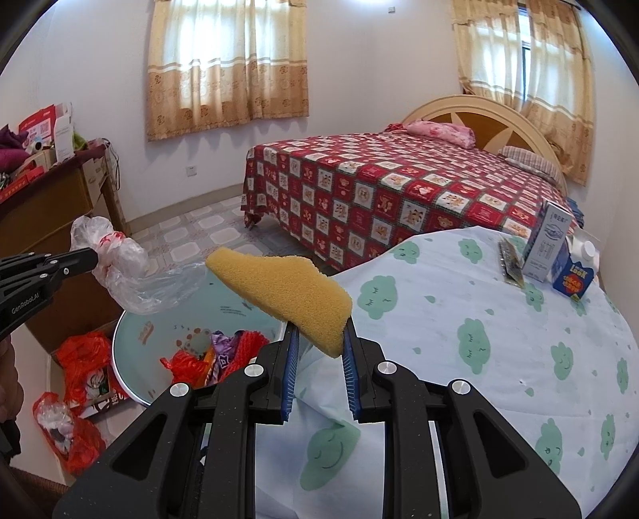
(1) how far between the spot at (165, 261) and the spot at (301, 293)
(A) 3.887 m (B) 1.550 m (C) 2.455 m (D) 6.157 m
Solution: (B)
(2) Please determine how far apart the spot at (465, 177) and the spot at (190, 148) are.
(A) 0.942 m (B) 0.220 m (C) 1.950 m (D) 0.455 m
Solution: (C)
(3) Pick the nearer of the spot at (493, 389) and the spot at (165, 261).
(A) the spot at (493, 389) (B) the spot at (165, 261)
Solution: (A)
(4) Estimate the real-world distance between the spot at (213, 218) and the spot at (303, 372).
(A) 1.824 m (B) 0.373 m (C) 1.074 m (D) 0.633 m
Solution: (A)
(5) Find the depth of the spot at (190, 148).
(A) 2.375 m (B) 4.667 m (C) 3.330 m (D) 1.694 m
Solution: (D)
